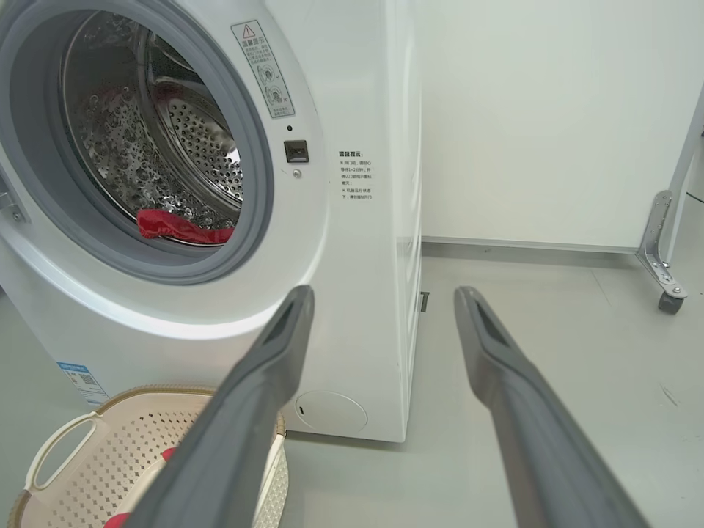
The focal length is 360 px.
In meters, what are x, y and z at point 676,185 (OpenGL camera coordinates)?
(0.702, 0.173, -0.740)

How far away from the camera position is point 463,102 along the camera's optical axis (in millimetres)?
774

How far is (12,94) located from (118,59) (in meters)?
0.27

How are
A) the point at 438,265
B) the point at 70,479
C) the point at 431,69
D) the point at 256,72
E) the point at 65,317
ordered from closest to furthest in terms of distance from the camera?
the point at 256,72 → the point at 70,479 → the point at 65,317 → the point at 431,69 → the point at 438,265

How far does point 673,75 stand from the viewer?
66.3 cm

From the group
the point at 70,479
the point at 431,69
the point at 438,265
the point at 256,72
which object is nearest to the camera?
the point at 256,72

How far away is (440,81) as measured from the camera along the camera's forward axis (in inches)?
30.15

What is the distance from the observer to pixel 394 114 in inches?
12.22

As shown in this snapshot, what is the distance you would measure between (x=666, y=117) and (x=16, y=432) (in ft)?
4.43

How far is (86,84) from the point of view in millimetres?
514

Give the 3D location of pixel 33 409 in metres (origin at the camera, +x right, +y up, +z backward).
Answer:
(-0.586, -0.267, -0.645)

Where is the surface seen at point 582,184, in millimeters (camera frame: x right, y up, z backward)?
(515, 179, -788)

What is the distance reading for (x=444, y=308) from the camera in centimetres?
80.0

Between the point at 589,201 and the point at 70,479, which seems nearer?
the point at 70,479

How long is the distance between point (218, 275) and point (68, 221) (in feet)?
0.67

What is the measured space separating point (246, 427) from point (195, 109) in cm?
75.5

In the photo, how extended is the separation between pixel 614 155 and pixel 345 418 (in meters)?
0.77

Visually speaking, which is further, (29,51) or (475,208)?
(475,208)

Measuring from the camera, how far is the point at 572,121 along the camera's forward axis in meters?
0.74

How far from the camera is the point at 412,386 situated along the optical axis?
2.012 ft

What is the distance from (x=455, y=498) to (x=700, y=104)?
0.87 m

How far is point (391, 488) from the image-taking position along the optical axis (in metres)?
0.47

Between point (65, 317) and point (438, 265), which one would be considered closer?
point (65, 317)
